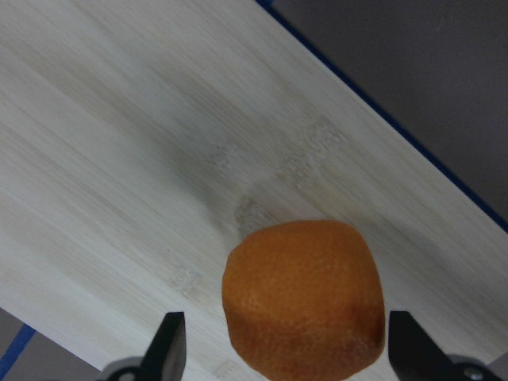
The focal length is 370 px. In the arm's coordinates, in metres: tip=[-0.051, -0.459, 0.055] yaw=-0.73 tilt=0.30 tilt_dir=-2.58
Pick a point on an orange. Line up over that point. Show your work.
Orange: at (302, 295)
Where the gripper would land: (284, 323)
Gap right in the image ≈ 0.006 m
Gap up in the image ≈ 0.026 m
Image right, in the arm's axes = (cos(yaw), sin(yaw)) = (cos(-0.73), sin(-0.73)) = (0.745, -0.667)
Image up, in the arm's axes = (-sin(yaw), cos(yaw)) = (0.667, 0.745)
Move = gap right × image right + gap up × image up = 0.006 × (0.745, -0.667) + 0.026 × (0.667, 0.745) = (0.022, 0.015) m
New position = tip + move = (-0.051, -0.459) + (0.022, 0.015) = (-0.029, -0.444) m
Distance to move = √(0.022² + 0.015²) = 0.027 m
Lined up before moving (within 0.02 m)? 0.027 ≥ 0.02, so no
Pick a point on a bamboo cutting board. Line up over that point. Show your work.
Bamboo cutting board: at (171, 127)
Where the gripper would land: (284, 323)
Gap right in the image ≈ -0.057 m
Gap up in the image ≈ 0.077 m
Image right, in the arm's axes = (cos(yaw), sin(yaw)) = (cos(-0.73), sin(-0.73)) = (0.745, -0.667)
Image up, in the arm's axes = (-sin(yaw), cos(yaw)) = (0.667, 0.745)
Move = gap right × image right + gap up × image up = -0.057 × (0.745, -0.667) + 0.077 × (0.667, 0.745) = (0.009, 0.095) m
New position = tip + move = (-0.051, -0.459) + (0.009, 0.095) = (-0.042, -0.364) m
Distance to move = √(0.009² + 0.095²) = 0.095 m
Lined up before moving (within 0.02 m)? 0.095 ≥ 0.02, so no
